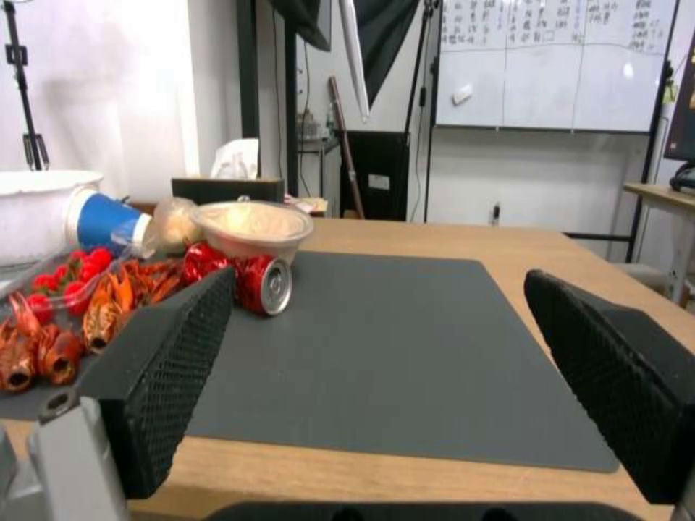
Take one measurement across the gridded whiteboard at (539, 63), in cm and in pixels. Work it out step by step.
Real span ~ 142.0 cm
Edges: (440, 62), (662, 66)
Span in the image = sqrt((662 - 440)**2 + (66 - 62)**2) = 222 px
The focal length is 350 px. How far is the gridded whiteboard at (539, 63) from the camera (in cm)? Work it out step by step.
Depth = focal length * real span / span in the image = 350 * 142.0 / 222 = 223.9 cm
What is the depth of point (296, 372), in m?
0.333
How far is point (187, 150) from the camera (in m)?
0.818
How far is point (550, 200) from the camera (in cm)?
284.7
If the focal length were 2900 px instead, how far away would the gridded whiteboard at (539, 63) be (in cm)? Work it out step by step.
Depth = focal length * real span / span in the image = 2900 * 142.0 / 222 = 1855.0 cm
